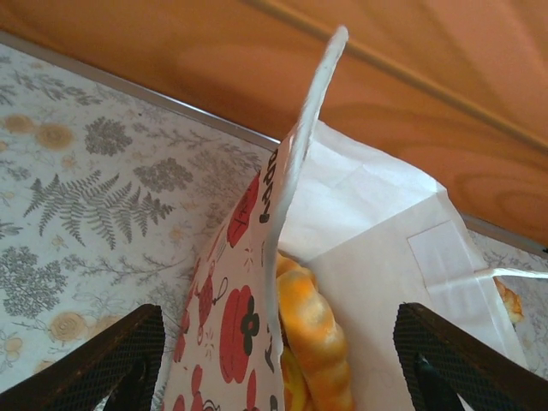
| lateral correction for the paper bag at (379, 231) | Right. |
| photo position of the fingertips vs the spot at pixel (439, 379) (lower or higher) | Higher. |
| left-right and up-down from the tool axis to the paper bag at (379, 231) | Right 3.5 in and down 3.1 in. |
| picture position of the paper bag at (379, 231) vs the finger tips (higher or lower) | Higher. |
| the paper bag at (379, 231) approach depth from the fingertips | 7.0 in. |
